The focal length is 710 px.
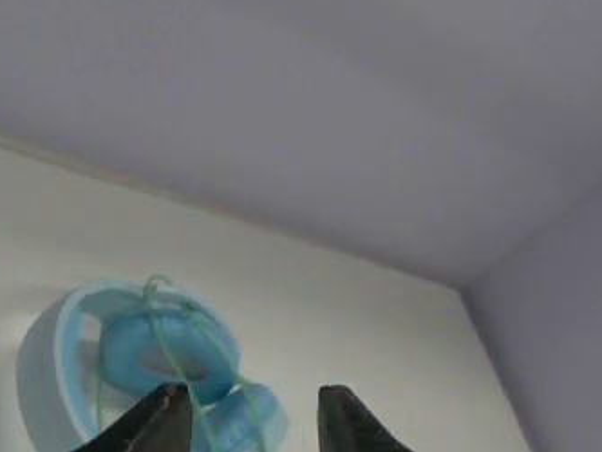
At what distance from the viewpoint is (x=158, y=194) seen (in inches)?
29.70

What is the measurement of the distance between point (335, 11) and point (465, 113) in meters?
0.213

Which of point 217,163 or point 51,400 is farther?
point 217,163

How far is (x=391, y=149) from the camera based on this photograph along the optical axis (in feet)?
2.683

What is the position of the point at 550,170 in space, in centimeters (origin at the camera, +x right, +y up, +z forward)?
(31.4, 6.7, 91.6)

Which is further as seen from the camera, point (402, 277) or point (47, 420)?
point (402, 277)

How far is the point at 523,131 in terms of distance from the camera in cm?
84.9

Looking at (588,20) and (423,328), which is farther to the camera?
(423,328)

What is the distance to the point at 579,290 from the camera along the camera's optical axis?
3.076 ft

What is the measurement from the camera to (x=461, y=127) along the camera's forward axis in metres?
0.819

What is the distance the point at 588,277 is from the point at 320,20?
50.9 centimetres

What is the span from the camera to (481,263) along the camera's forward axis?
3.398ft

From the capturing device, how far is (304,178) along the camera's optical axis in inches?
32.09

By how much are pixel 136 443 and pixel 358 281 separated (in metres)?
0.797

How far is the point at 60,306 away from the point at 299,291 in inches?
14.59

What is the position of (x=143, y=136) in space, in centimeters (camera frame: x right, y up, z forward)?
(-15.7, 8.8, 71.7)

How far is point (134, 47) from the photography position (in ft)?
2.106
